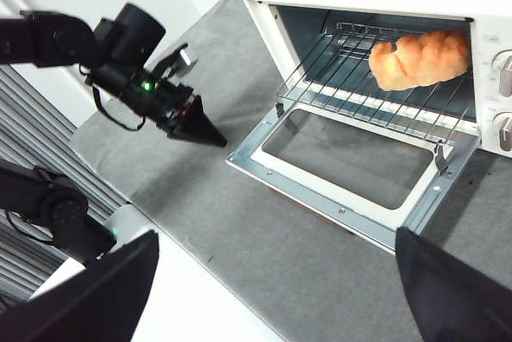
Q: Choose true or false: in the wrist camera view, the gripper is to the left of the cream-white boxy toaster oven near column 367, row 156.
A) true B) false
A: A
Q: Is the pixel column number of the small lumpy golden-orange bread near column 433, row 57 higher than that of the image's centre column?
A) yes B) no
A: A
